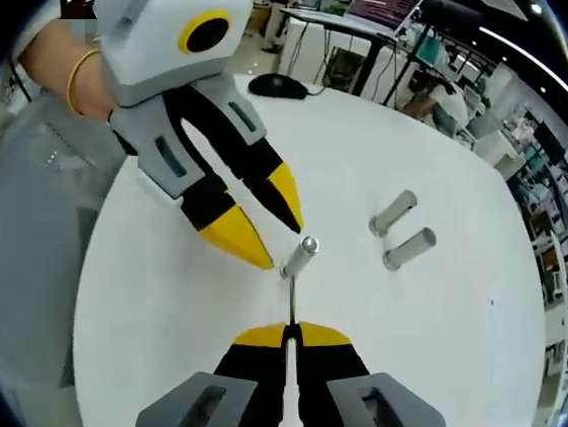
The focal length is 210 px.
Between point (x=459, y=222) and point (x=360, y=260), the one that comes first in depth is point (x=360, y=260).
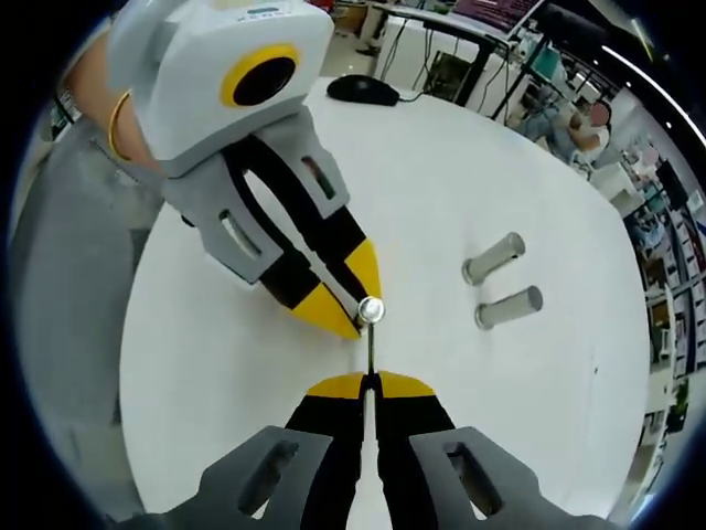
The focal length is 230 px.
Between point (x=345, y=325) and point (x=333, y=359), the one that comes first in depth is point (x=345, y=325).
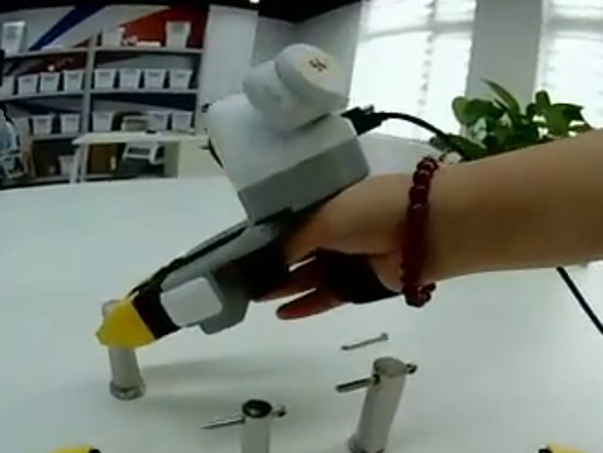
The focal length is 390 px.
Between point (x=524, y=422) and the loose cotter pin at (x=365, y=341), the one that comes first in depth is point (x=524, y=422).
